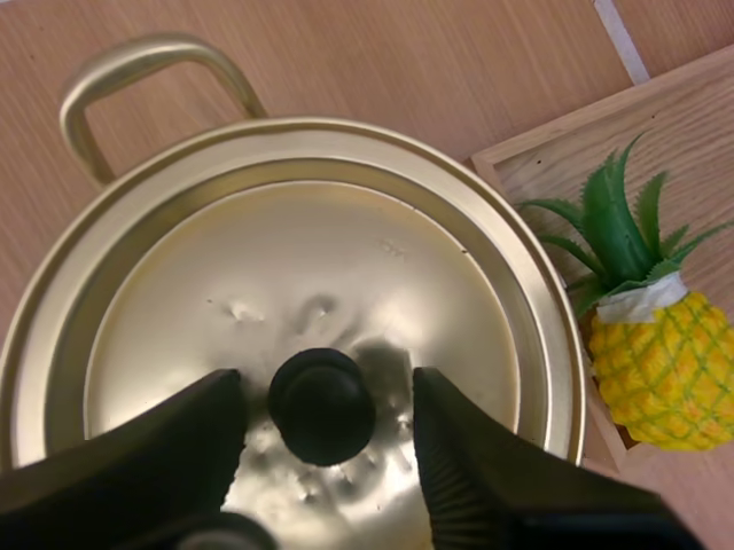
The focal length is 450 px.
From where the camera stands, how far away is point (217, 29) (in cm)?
20.9

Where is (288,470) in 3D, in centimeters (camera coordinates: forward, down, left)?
(12.7, 5.6, 2.5)

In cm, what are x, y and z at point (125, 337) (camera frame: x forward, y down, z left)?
(12.9, 1.8, 7.2)

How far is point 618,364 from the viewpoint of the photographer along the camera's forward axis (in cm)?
18.1

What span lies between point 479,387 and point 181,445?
9.2 centimetres

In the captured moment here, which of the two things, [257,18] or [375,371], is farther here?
[257,18]

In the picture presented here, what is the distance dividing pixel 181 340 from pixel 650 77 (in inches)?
10.99

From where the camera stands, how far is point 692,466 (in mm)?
234

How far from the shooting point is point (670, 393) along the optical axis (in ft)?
0.552

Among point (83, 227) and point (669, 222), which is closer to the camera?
point (83, 227)

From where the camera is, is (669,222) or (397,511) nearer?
(397,511)

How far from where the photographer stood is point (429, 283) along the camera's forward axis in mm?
144

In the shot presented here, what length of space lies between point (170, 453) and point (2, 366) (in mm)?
70

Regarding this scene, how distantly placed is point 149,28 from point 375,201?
0.489 feet

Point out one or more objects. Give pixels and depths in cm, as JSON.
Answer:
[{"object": "black knob", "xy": [322, 406], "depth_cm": 10.6}]

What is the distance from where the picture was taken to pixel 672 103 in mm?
242

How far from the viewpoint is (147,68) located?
0.115m

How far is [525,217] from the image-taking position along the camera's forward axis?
0.717 feet
